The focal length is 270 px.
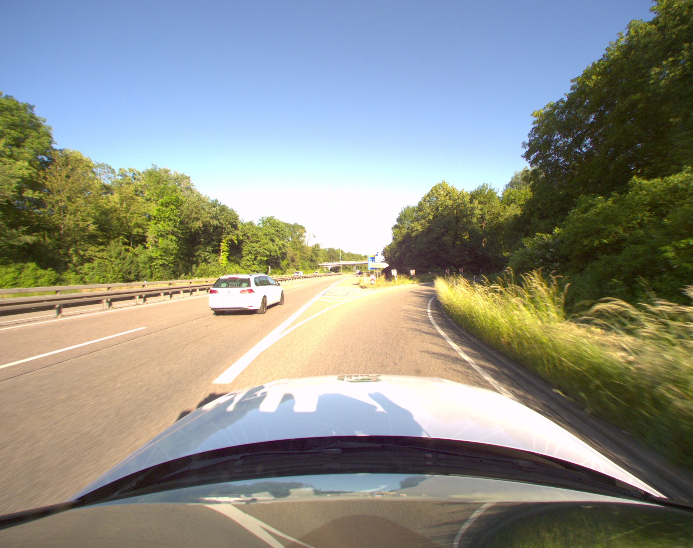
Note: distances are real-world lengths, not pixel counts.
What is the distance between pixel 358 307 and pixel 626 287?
9065mm

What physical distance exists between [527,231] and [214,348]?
24.2 m

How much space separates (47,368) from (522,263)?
1731 centimetres

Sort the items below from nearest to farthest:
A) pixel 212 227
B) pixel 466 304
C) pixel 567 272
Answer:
pixel 466 304
pixel 567 272
pixel 212 227

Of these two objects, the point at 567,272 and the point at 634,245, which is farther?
the point at 567,272

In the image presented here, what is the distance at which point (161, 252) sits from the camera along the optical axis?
1626 inches

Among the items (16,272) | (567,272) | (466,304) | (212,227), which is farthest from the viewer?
(212,227)

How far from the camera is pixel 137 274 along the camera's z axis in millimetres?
39279

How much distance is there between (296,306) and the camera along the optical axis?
12.1 m

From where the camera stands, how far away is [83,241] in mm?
33791

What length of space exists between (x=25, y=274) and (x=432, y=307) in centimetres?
3584

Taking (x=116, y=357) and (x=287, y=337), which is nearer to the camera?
(x=116, y=357)

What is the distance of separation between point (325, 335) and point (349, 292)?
507 inches

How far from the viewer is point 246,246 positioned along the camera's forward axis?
74694 millimetres

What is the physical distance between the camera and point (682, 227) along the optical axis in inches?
246

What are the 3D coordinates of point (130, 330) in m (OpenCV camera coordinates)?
(-5.65, 1.47, 7.22)

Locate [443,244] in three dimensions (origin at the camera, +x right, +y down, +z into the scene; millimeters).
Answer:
(16577, -4872, 44713)

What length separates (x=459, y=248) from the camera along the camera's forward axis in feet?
145

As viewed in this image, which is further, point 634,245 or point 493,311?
point 634,245

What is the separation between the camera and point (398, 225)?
243ft

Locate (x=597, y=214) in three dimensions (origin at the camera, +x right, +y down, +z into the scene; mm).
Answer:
(10321, -2419, 10615)

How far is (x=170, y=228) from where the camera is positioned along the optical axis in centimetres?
3917

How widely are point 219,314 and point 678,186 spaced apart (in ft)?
51.6
